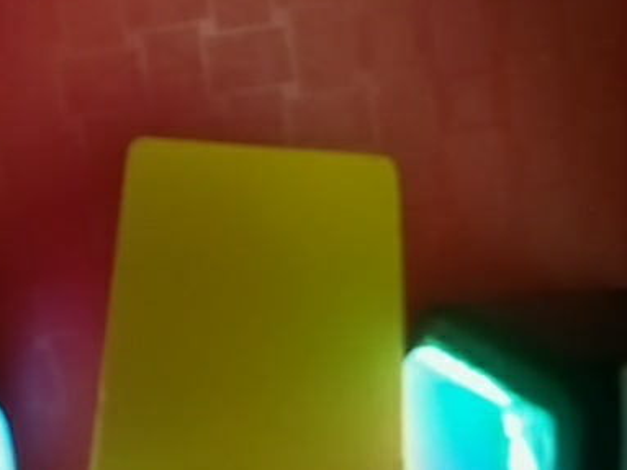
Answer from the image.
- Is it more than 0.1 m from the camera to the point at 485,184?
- Nope
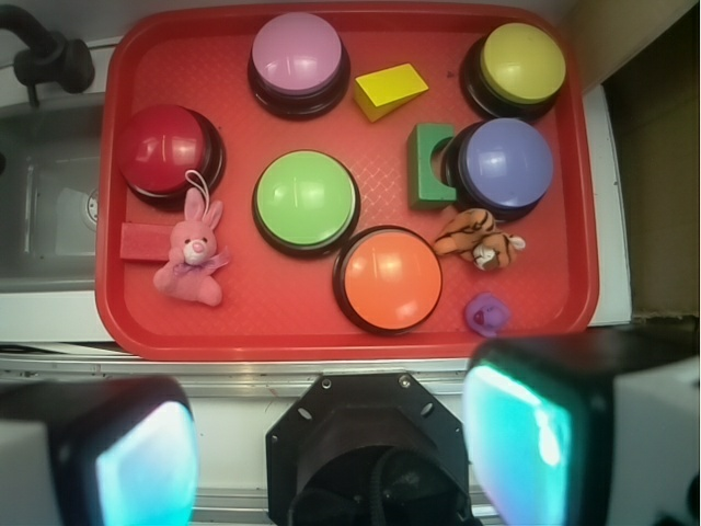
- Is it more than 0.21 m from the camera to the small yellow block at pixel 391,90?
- Yep
